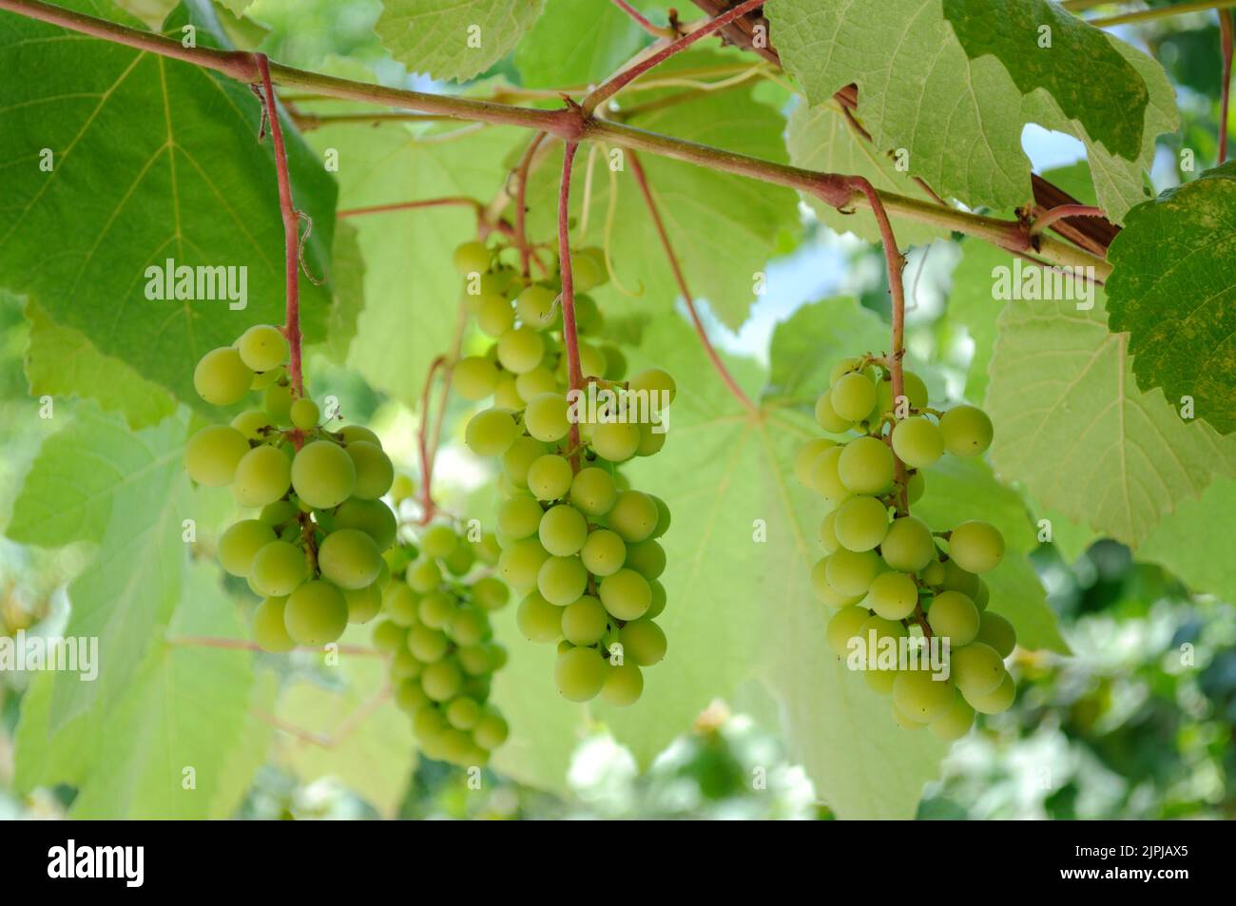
Give me a length estimate for the reddish vine stem at (684, 284).
(a) 0.056m
(b) 0.116m
=> (b) 0.116m
how long is the bunch of green grapes at (569, 487) actually, not in the image
(a) 0.219m
(b) 0.144m
=> (b) 0.144m
closer one? the bunch of green grapes at (569, 487) / the reddish vine stem at (684, 284)
(a) the bunch of green grapes
(b) the reddish vine stem
=> (a) the bunch of green grapes
